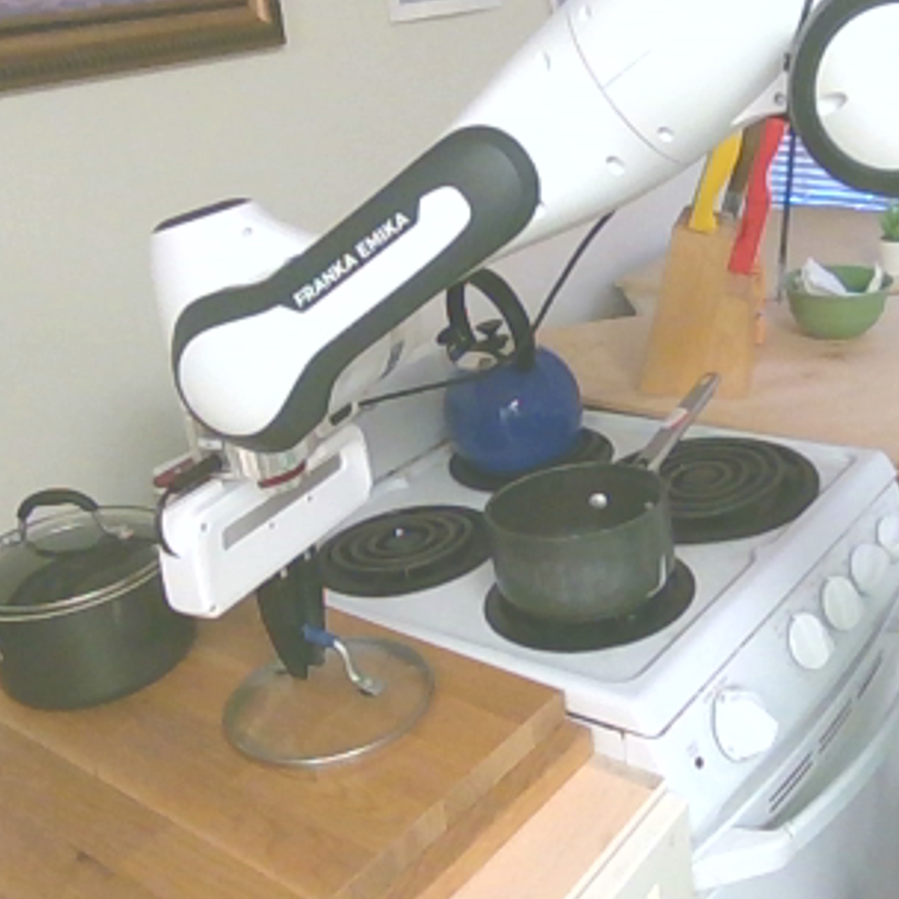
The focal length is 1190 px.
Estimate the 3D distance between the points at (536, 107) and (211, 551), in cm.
36.8
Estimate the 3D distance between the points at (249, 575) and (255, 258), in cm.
21.7
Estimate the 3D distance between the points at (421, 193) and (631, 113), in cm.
11.6
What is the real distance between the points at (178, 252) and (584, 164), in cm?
29.0
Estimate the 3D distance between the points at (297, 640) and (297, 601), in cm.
2.9
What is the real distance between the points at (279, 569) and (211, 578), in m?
0.078
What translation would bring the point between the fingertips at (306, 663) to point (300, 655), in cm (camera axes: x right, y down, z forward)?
0.0, -1.0, -2.0
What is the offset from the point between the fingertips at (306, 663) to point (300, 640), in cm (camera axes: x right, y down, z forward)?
0.1, -2.2, -2.5
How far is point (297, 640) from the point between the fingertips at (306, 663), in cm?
3.6
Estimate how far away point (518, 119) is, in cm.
61.5
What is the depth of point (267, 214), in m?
0.776
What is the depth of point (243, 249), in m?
0.760
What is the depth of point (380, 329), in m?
0.649
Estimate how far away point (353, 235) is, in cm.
63.3
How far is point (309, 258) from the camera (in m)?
0.644
